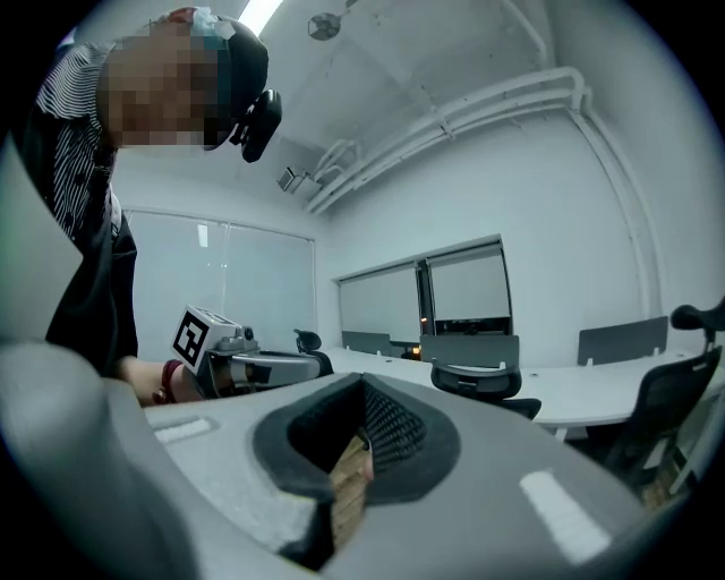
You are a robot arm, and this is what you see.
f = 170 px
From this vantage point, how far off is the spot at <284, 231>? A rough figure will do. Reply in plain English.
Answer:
The z-distance from the camera to the spot at <284, 231> is 215 centimetres.
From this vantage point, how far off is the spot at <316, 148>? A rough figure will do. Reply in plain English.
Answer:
The z-distance from the camera to the spot at <316, 148> is 208 centimetres.
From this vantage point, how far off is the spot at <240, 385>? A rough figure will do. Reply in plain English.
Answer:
The z-distance from the camera to the spot at <240, 385> is 15 centimetres.
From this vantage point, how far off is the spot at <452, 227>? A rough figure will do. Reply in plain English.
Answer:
The z-distance from the camera to the spot at <452, 227> is 141 centimetres.
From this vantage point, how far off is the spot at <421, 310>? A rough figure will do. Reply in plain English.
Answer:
The z-distance from the camera to the spot at <421, 310> is 176 centimetres.
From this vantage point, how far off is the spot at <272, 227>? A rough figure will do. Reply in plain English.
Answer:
The z-distance from the camera to the spot at <272, 227> is 203 centimetres.
